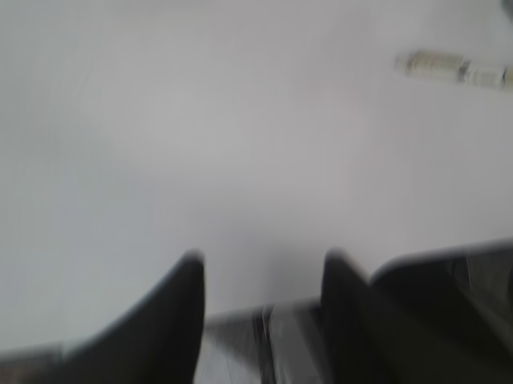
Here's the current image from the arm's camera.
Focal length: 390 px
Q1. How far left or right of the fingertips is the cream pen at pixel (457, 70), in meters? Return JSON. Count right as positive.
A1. {"right_m": 0.169}

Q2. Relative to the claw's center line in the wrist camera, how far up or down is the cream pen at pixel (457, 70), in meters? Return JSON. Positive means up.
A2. {"up_m": 0.037}

